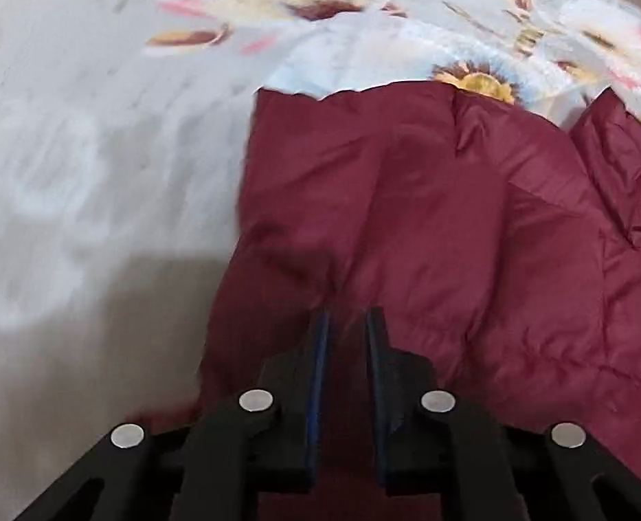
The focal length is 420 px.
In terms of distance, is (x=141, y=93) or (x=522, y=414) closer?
(x=522, y=414)

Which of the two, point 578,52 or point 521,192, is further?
point 578,52

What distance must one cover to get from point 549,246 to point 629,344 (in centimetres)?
6.2

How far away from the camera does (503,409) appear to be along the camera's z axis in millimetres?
134

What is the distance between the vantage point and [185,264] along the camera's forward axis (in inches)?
6.94

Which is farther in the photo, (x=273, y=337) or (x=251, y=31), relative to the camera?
(x=251, y=31)

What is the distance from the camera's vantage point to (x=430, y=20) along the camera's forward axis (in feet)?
0.895

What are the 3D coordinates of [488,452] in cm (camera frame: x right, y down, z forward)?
(2.8, 3.4, 6.4)

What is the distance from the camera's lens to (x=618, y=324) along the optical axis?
153mm

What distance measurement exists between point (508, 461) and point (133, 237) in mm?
169

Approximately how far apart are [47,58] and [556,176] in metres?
0.327

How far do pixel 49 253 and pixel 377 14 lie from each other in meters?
0.262

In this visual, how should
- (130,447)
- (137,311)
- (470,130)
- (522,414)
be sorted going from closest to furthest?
(130,447) < (522,414) < (137,311) < (470,130)

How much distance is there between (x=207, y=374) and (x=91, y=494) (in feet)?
0.253

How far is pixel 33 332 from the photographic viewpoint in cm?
14.7

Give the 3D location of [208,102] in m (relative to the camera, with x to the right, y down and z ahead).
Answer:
(-0.064, -0.087, 0.220)

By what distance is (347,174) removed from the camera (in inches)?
6.58

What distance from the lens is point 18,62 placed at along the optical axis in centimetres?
20.9

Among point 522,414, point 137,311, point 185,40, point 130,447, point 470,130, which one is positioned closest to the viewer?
point 130,447

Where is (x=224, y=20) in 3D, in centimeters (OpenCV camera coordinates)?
(-6.8, -15.9, 24.6)

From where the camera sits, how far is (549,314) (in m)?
0.146

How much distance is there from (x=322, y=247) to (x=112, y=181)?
114 millimetres

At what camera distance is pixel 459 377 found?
0.142 meters
